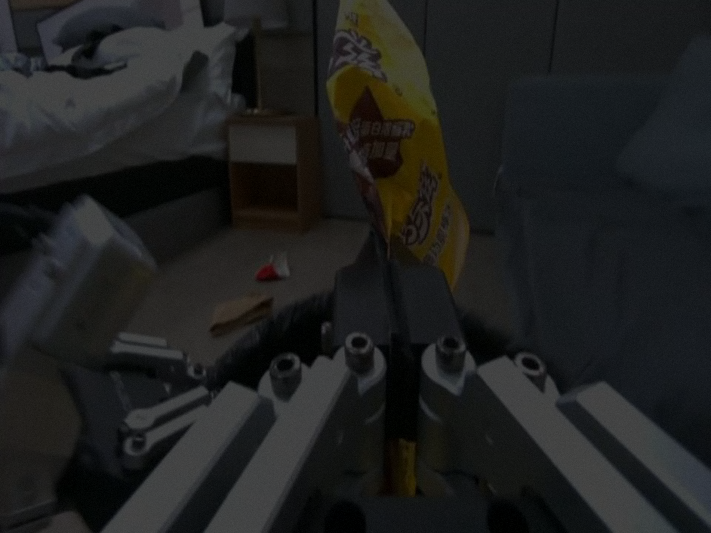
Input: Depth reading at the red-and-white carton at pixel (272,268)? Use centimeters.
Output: 139 cm
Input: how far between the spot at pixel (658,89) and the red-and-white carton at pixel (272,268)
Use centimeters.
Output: 150 cm
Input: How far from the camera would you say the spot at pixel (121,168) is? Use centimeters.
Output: 131 cm
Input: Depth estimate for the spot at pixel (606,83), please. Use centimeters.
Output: 133 cm
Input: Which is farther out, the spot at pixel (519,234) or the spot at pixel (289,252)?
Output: The spot at pixel (289,252)
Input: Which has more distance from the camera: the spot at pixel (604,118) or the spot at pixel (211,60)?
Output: The spot at pixel (211,60)
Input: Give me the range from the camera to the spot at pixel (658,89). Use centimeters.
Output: 128 cm
